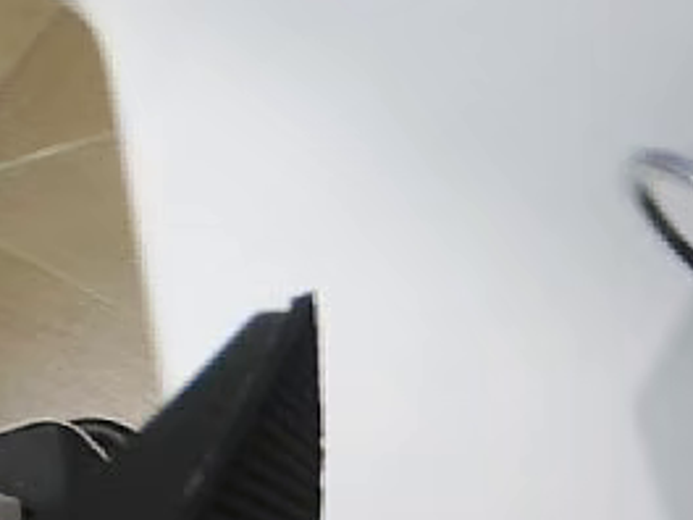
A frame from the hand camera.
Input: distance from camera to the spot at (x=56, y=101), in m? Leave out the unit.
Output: 1.317
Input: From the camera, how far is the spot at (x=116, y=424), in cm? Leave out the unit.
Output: 112.3
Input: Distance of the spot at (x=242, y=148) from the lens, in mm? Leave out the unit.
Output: 229
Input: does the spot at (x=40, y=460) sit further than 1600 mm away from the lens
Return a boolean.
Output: False
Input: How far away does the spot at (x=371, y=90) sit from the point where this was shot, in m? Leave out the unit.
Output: 0.227
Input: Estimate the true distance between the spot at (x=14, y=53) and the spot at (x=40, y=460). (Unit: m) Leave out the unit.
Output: 0.505
